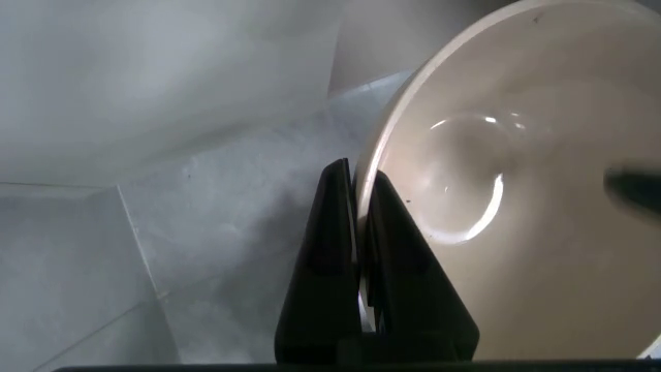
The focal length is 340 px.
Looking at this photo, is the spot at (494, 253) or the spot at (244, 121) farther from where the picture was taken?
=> The spot at (244, 121).
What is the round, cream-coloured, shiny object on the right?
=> It looks like a bowl.
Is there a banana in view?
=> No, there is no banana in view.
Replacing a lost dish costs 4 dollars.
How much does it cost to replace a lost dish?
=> It costs 4 dollars.
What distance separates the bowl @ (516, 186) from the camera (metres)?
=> Around 0.181m.
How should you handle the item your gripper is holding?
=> Keep a firm but gentle grip on its rim and move it slowly so it doesn't slip or tip.
